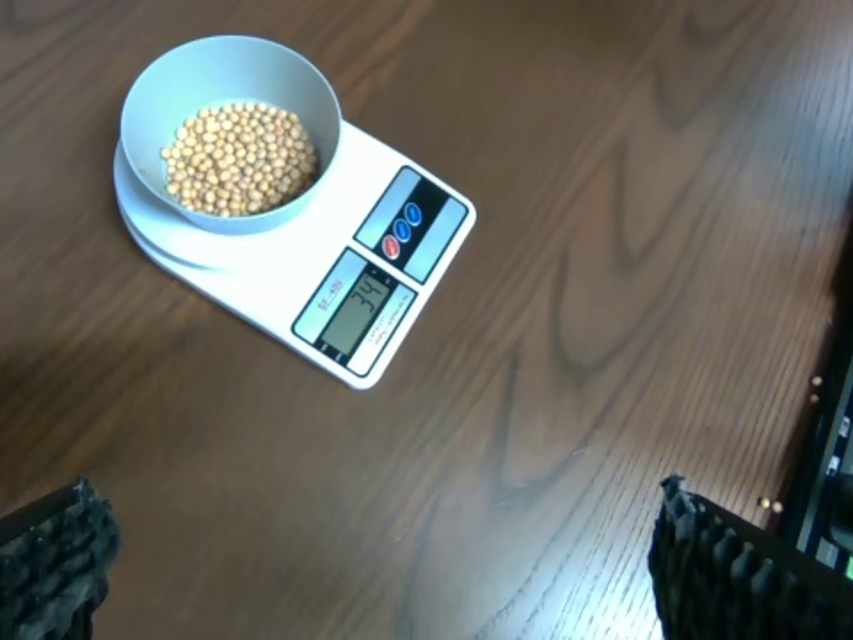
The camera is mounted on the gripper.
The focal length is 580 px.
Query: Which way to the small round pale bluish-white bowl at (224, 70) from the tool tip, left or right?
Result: left
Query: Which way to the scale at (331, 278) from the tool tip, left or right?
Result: left
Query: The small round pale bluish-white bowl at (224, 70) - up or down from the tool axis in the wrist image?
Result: up
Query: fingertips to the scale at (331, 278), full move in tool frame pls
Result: 1.4 inches left, 2.5 inches down, 10.5 inches forward
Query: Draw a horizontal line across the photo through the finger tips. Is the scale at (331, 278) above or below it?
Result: above
